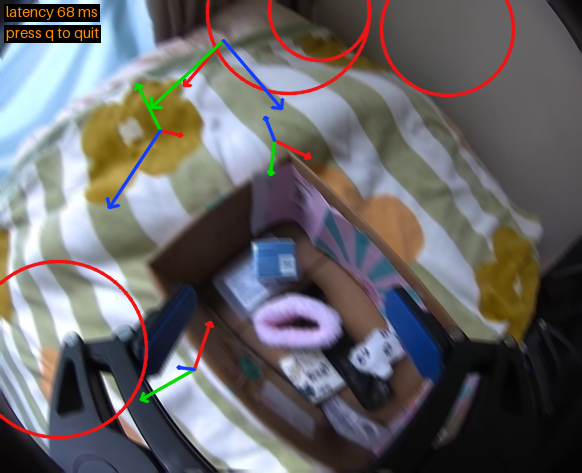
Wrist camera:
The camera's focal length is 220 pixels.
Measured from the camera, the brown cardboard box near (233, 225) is 221 millimeters away.
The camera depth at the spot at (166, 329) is 74 millimeters.
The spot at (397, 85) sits 343 millimeters from the camera.
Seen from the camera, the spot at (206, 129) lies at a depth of 288 millimeters.
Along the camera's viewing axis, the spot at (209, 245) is 212 millimeters out.
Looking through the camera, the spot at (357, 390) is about 184 millimeters away.
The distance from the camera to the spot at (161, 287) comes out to 159 millimeters.
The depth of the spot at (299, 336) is 173 millimeters.
